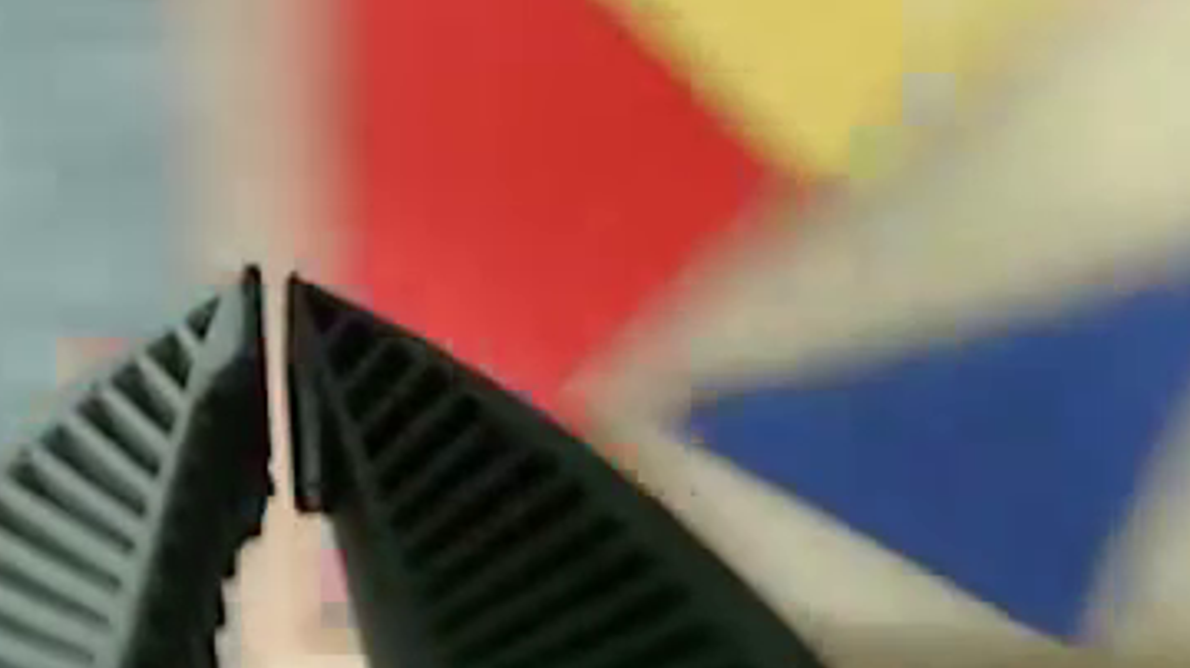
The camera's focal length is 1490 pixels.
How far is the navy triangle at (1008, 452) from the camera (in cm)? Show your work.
Real size ≈ 3.5 cm
Edge pixels: (975, 330), (1058, 636)
Apparent size = √((1058 − 975)² + (636 − 330)²) = 317 px
Distance from the camera = focal length × real size / apparent size = 1490 × 3.5 / 317 = 16.5 cm
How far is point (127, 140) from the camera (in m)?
0.166
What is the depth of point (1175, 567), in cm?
16.3
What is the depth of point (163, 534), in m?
0.097
